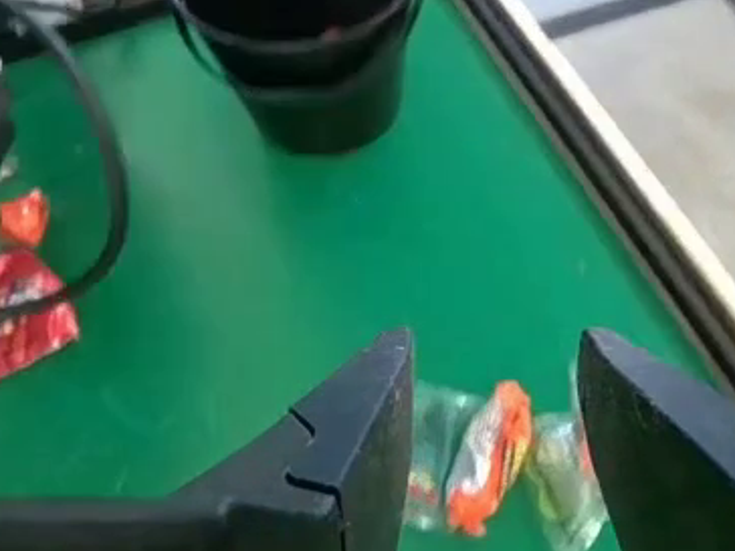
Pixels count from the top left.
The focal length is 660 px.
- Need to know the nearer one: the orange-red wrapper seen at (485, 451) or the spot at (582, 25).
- the orange-red wrapper seen at (485, 451)
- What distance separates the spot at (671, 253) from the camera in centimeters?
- 38.9 cm
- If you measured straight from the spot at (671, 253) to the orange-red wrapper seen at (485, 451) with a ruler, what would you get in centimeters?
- 17.3 cm
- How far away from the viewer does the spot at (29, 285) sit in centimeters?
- 42.2 cm
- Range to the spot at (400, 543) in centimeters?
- 33.8 cm
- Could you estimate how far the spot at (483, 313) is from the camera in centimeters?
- 39.3 cm
